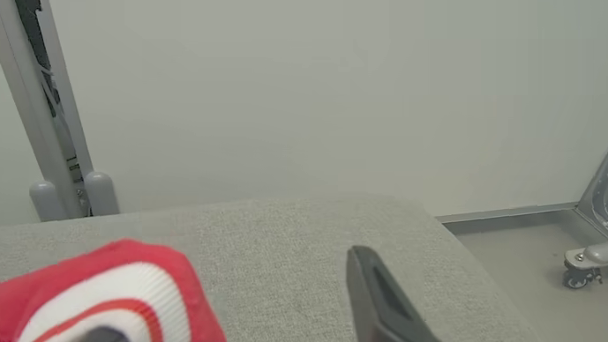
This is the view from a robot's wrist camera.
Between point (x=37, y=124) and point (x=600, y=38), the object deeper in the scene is point (x=600, y=38).
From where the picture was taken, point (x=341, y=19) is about 57.8 centimetres away.
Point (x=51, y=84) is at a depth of 53.2 centimetres.
